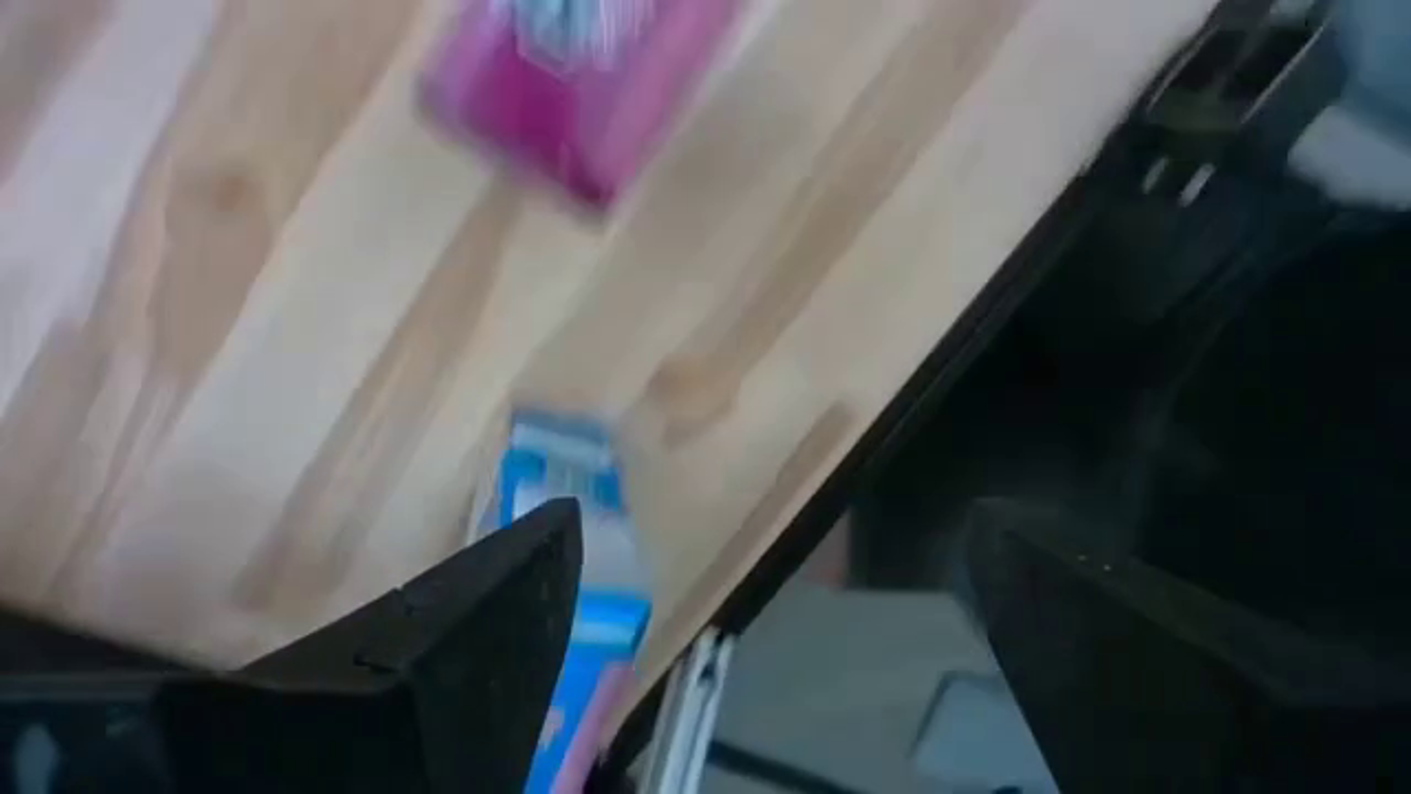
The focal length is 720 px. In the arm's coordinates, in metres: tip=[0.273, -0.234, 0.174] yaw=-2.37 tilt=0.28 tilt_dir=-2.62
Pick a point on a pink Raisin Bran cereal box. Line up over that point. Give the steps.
Pink Raisin Bran cereal box: at (561, 76)
Where the gripper would land: (608, 264)
Gap right in the image ≈ -0.023 m
Gap up in the image ≈ 0.064 m
Image right, in the arm's axes = (cos(yaw), sin(yaw)) = (cos(-2.37), sin(-2.37)) = (-0.717, -0.697)
Image up, in the arm's axes = (-sin(yaw), cos(yaw)) = (0.697, -0.717)
Move = gap right × image right + gap up × image up = -0.023 × (-0.717, -0.697) + 0.064 × (0.697, -0.717) = (0.061, -0.030) m
Goal = tip + move = (0.273, -0.234) + (0.061, -0.030) = (0.334, -0.264) m
Distance to move = √(0.061² + (-0.030)²) = 0.068 m
Lined up before the move (within 0.02 m)? 0.068 ≥ 0.02, so no
